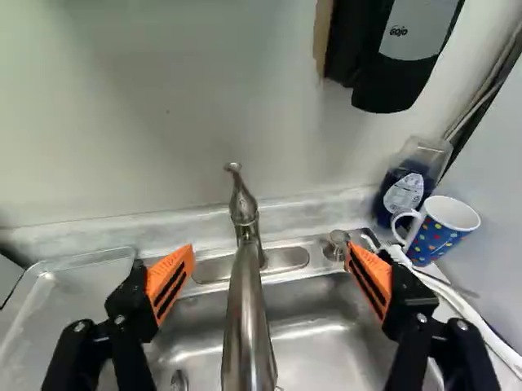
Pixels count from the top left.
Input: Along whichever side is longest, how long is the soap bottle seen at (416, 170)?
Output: approximately 21 cm
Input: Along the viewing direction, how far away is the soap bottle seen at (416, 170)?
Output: approximately 37 cm
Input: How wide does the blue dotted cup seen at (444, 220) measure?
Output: approximately 9 cm
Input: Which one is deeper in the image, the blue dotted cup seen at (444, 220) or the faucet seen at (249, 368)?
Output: the blue dotted cup
